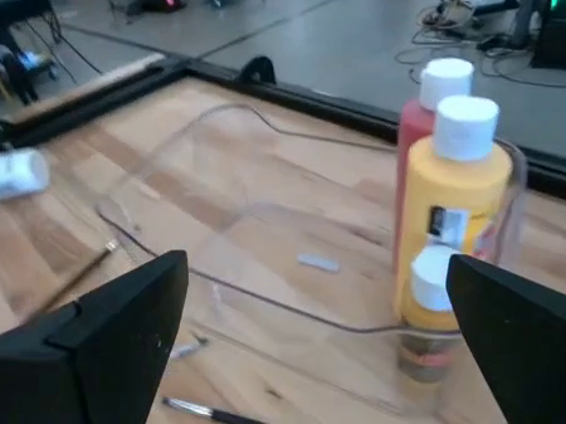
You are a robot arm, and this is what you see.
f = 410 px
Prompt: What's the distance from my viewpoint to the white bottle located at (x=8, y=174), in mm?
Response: Approx. 469 mm

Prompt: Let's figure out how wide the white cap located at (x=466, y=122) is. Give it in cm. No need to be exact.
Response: Approx. 3 cm

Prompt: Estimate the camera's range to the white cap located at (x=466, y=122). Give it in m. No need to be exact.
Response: Approx. 0.18 m

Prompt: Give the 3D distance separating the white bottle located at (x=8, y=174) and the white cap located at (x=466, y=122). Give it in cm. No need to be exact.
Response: Approx. 49 cm

